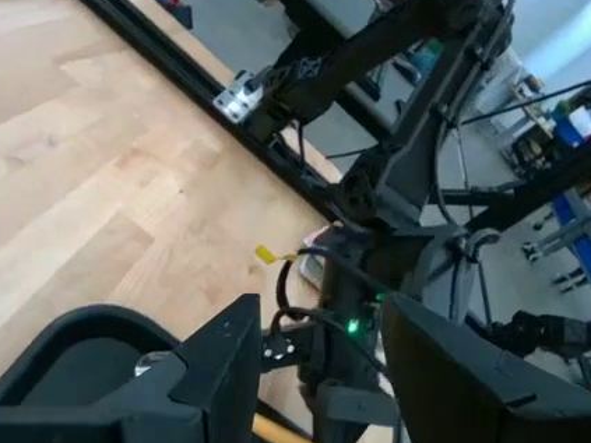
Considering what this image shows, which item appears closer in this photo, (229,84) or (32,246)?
(32,246)

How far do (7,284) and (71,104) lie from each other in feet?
0.833

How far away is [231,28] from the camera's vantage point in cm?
299.3

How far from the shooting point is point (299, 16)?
1.000 metres

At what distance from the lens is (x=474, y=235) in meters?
0.359

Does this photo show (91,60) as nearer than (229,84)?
Yes

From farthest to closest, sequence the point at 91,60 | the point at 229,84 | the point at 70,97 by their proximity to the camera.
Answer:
the point at 229,84 > the point at 91,60 > the point at 70,97

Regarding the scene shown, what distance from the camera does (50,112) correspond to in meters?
0.493

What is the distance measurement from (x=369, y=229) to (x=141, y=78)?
0.435 metres

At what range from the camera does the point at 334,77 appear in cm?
62.8

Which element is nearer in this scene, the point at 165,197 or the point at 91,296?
the point at 91,296

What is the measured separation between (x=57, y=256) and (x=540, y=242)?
555.3 cm

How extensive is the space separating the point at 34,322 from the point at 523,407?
0.381 metres

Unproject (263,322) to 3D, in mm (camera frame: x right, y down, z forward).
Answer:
(-38, 117, 521)

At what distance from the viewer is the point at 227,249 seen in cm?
55.3

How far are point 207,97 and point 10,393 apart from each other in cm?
51.5

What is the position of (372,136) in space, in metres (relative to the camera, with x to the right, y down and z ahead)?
(0.186, -0.207, 1.118)

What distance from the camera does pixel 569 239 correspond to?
4.774 m

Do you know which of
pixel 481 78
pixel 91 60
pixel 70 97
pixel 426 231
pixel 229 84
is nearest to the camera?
pixel 426 231

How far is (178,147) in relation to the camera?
0.609 metres

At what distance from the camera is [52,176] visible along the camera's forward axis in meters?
0.444

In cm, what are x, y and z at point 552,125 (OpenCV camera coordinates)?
(294.1, -110.2, 528.3)

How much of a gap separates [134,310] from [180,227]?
0.148 meters
